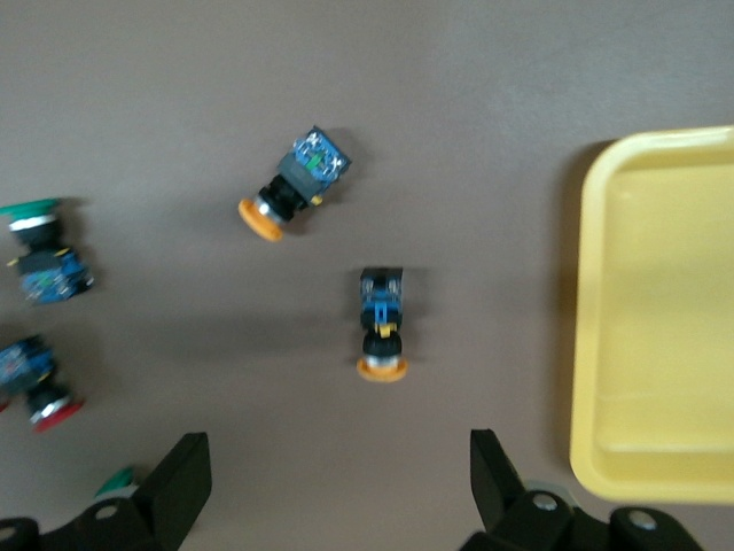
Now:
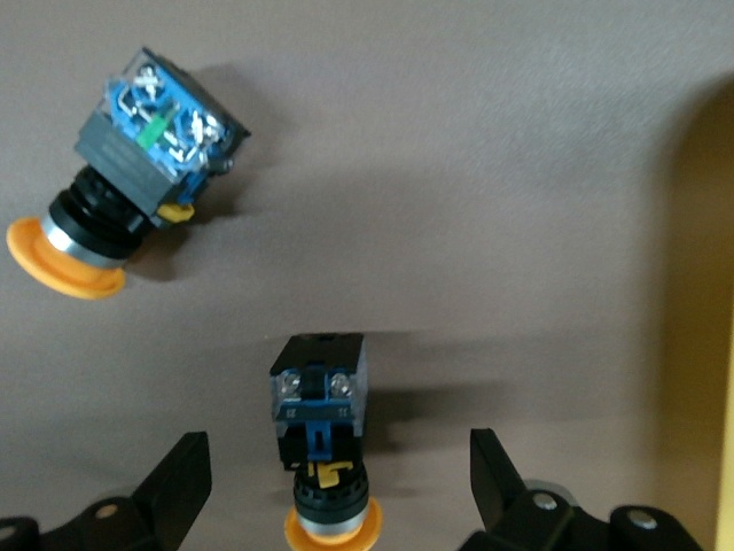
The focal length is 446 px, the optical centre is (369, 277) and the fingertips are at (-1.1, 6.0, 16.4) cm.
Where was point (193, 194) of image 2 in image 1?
[323, 191]
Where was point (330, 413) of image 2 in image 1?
[387, 299]
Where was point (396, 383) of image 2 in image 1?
[417, 297]
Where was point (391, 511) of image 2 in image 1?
[412, 368]
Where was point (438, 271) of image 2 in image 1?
[442, 236]
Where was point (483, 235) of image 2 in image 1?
[466, 219]
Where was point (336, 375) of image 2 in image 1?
[391, 281]
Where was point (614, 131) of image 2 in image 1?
[534, 169]
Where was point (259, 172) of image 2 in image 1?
[354, 181]
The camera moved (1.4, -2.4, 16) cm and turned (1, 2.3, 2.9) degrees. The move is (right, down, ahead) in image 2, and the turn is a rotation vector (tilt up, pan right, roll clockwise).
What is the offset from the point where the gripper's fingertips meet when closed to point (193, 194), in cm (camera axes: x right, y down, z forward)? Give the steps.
Same point in image 1: (323, 191)
Lens distortion: small
Without the rotation = (323, 191) rotated by (-1, -2.3, -2.9) degrees = (301, 202)
Parallax in x = 301 - 193 = 108 px
Pixels from centre = 301 - 369 = -68 px
Depth = (focal length × move right - pixels from centre × move ahead) / parallax = (446 × 1.4 - (-68) × 16) / 108 = (624.4 - (-1088)) / 108 = 1712.4 / 108 = 15.9 cm
Right of the camera = (x - centre x) × depth / focal length = (193 - 369) × 15.9 / 446 = -6.3 cm
Down from the camera = (y - centre y) × depth / focal length = (194 - 277) × 15.9 / 446 = -3.0 cm
From the fingertips = (right, down, depth) - fingertips = (-6.3, -3.0, 15.9) - (-1.1, 6.0, 16.4) = (-5.2, -9.0, -0.5) cm
Between the fingers? no
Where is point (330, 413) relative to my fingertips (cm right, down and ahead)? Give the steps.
Same point in image 1: (387, 299)
Lens distortion: small
Without the rotation = (387, 299) rotated by (-1, -2.3, -2.9) degrees = (370, 306)
Parallax in y = 306 - 413 = -107 px
Pixels from centre = 306 - 277 = 29 px
Depth = (focal length × move down - pixels from centre × move ahead) / parallax = (446 × (-2.4) - 29 × 16) / (-107) = (-1070.4 - 464) / (-107) = -1534.4 / (-107) = 14.3 cm
Right of the camera = (x - centre x) × depth / focal length = (330 - 369) × 14.3 / 446 = -1.3 cm
Down from the camera = (y - centre y) × depth / focal length = (413 - 277) × 14.3 / 446 = 4.4 cm
From the fingertips = (right, down, depth) - fingertips = (-1.3, 4.4, 14.3) - (-1.1, 6.0, 16.4) = (-0.2, -1.6, -2.1) cm
Between the fingers? no
